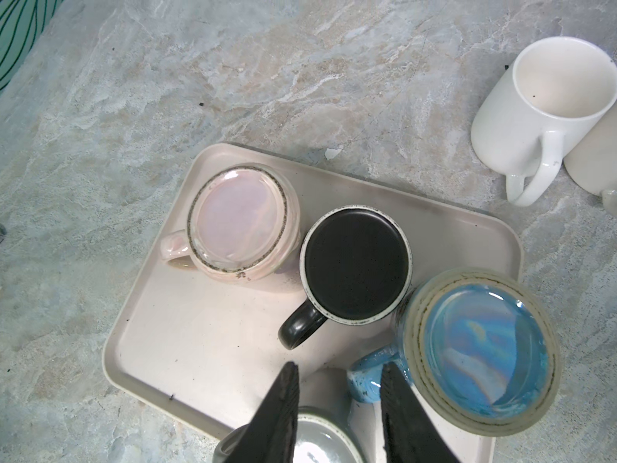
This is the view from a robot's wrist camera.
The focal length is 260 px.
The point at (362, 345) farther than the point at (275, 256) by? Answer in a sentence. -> Relative to the camera, the point at (362, 345) is deeper than the point at (275, 256) by 7.7 centimeters.
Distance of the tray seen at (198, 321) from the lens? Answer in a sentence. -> The camera is separated from the tray seen at (198, 321) by 29.3 centimeters.
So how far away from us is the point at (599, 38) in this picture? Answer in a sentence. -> The scene depth at the point at (599, 38) is 29.7 centimeters.
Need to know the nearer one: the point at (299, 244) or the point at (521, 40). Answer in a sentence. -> Of the point at (299, 244) and the point at (521, 40), the shallower in depth is the point at (299, 244).
